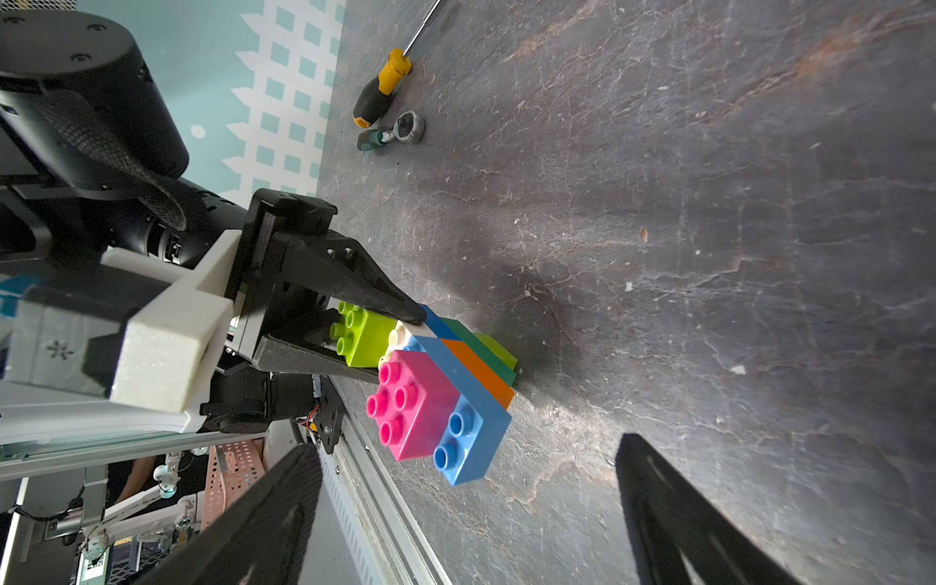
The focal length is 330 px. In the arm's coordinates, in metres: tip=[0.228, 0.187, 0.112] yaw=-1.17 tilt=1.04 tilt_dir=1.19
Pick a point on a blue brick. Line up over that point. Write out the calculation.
Blue brick: pixel (479, 421)
Where the gripper would land: (462, 469)
Error right in the image ≈ -0.027 m, ignoring height (the point only appears right of the landing spot because of the viewpoint)
Error up in the image ≈ 0.006 m
Image right, in the arm's axes = (cos(yaw), sin(yaw)) = (cos(-1.17), sin(-1.17)) = (0.390, -0.921)
Image up, in the arm's axes = (-sin(yaw), cos(yaw)) = (0.921, 0.390)
Move = error right × image right + error up × image up = -0.027 × (0.390, -0.921) + 0.006 × (0.921, 0.390) = (-0.005, 0.027) m
Goal = tip + move = (0.228, 0.187) + (-0.005, 0.027) = (0.223, 0.214) m
Length of the move = √((-0.005)² + 0.027²) = 0.027 m
Lined up before moving (within 0.02 m)? 0.027 ≥ 0.02, so no
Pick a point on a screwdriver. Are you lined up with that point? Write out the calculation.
Screwdriver: pixel (375, 100)
Where the gripper would land: (462, 469)
Error right in the image ≈ -0.261 m
Error up in the image ≈ 0.310 m
Image right, in the arm's axes = (cos(yaw), sin(yaw)) = (cos(-1.17), sin(-1.17)) = (0.390, -0.921)
Image up, in the arm's axes = (-sin(yaw), cos(yaw)) = (0.921, 0.390)
Move = error right × image right + error up × image up = -0.261 × (0.390, -0.921) + 0.310 × (0.921, 0.390) = (0.184, 0.361) m
Goal = tip + move = (0.228, 0.187) + (0.184, 0.361) = (0.412, 0.548) m
Length of the move = √(0.184² + 0.361²) = 0.405 m
Lined up (within 0.02 m)? 0.405 ≥ 0.02, so no
